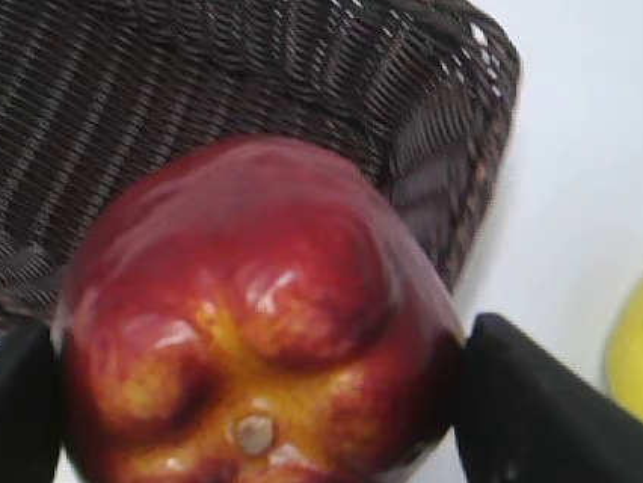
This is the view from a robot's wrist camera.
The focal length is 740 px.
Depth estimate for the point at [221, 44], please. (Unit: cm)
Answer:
Around 35.2 cm.
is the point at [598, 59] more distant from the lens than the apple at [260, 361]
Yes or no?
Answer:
Yes.
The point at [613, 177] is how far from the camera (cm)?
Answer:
Around 35.3 cm.
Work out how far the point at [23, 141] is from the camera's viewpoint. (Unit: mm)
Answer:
Around 368 mm.
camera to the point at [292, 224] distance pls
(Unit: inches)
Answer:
Around 3.9 in.
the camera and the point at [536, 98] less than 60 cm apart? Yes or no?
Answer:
Yes.
